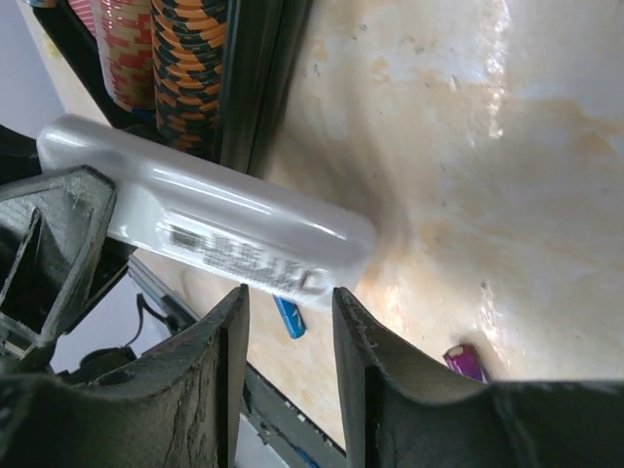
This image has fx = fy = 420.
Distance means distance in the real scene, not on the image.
The distance of the spot at pixel (x=387, y=357) from the spot at pixel (x=363, y=19) is about 10.1 centimeters.
The spot at pixel (x=363, y=19) appears at a camera distance of 13.0 centimeters.
Relative to the camera, the spot at pixel (x=537, y=414) sits at a depth of 3.3 centimeters.
